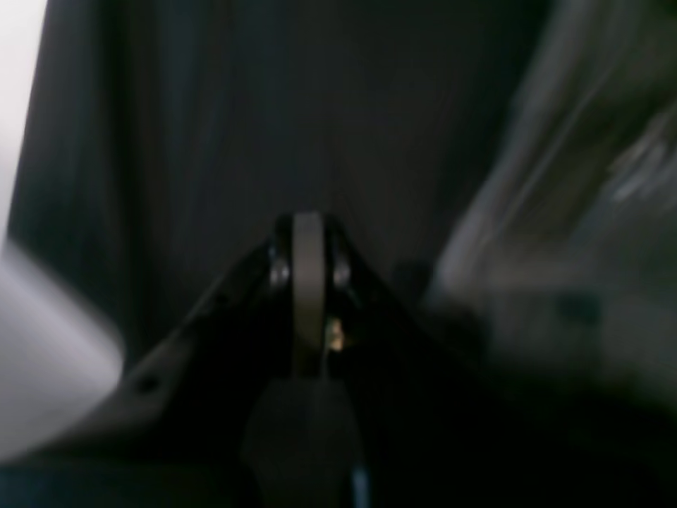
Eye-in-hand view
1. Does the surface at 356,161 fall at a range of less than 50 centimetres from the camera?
yes
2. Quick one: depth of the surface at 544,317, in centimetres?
approx. 20.1 centimetres
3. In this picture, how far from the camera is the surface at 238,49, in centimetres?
approx. 23.6 centimetres
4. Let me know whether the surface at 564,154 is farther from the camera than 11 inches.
no
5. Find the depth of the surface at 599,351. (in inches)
approx. 7.6 inches
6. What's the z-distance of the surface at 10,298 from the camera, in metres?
approx. 0.321 metres
